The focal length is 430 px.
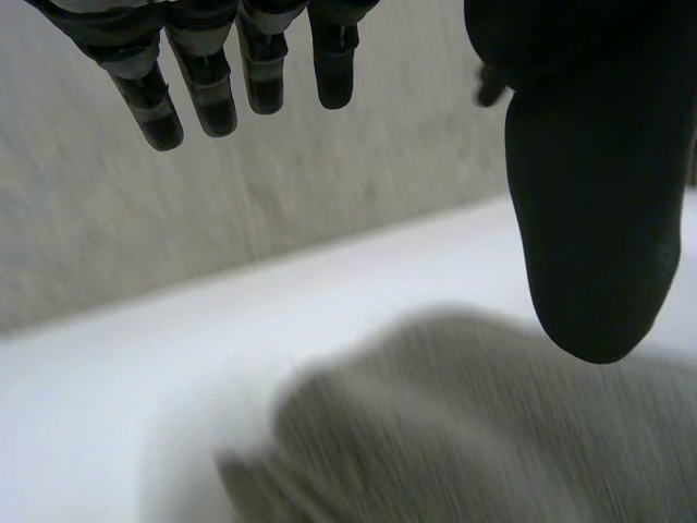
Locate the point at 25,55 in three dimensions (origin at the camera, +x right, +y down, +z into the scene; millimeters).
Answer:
(-378, -245, 495)

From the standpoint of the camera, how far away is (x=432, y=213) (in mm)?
797

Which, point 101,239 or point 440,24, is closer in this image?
point 101,239

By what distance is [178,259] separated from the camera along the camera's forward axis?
61.8 centimetres

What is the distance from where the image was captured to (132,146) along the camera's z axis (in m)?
0.563

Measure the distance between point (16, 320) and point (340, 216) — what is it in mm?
473

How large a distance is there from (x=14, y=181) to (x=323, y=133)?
16.27 inches

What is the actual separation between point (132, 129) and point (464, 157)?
558mm

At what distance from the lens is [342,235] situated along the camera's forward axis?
724mm

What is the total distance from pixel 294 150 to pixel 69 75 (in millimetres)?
299

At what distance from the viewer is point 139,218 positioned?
585mm

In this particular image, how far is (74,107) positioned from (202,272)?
0.265 metres

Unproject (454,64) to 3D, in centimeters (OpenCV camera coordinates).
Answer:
(18.5, -35.3, 75.0)

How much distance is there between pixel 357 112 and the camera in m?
0.689

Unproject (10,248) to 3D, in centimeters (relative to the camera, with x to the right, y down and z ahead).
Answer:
(-42.4, -2.0, 52.9)

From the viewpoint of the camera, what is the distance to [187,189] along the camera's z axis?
60.4 cm

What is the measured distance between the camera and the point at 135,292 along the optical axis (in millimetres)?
602

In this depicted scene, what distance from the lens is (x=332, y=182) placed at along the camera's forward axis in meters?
0.697

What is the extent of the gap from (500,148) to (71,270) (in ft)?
2.485

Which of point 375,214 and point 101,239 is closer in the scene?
point 101,239
